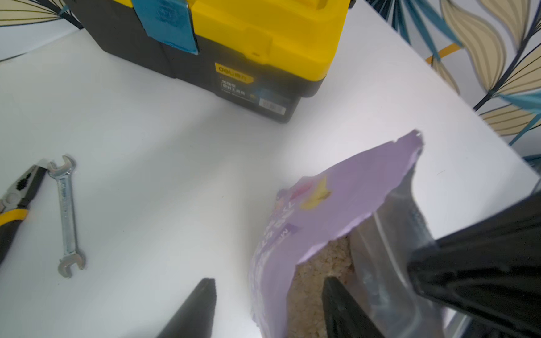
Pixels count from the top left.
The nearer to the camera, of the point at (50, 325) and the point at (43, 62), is the point at (50, 325).
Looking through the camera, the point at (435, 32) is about 444 mm away.
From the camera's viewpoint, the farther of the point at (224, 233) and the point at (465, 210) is the point at (465, 210).
